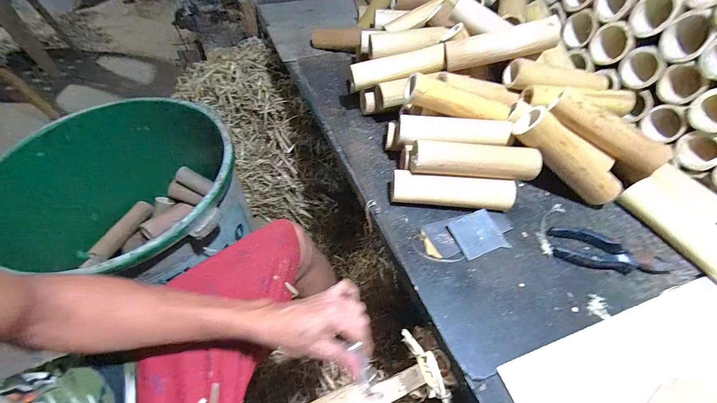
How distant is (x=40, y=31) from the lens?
1.807 m

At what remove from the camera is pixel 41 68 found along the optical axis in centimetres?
175.2

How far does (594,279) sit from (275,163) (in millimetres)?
893

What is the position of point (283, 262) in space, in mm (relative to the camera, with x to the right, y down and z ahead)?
(-124, 102, 502)

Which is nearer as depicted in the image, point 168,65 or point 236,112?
point 236,112

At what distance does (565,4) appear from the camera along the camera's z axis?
0.594 meters

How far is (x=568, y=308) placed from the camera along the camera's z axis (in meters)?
0.382

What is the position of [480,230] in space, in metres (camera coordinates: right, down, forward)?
(0.178, 0.042, 0.442)

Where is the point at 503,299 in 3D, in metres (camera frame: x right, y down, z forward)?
(0.185, 0.126, 0.385)

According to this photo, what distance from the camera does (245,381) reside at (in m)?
0.410

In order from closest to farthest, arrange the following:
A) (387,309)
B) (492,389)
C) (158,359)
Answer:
(492,389), (158,359), (387,309)

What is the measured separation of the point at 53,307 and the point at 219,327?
0.515 ft

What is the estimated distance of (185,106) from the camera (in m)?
0.731

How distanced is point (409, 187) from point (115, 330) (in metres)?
0.398

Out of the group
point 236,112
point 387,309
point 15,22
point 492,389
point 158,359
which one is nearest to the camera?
point 492,389

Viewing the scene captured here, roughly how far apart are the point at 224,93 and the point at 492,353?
100.4 cm

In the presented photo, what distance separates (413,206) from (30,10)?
8.726 ft

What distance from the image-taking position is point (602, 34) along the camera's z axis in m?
0.555

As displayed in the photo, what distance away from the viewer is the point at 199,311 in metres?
0.355

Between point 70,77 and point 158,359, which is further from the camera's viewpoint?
point 70,77

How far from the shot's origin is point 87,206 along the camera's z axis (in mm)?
772

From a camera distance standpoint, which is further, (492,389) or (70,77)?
(70,77)

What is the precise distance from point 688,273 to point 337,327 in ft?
1.619
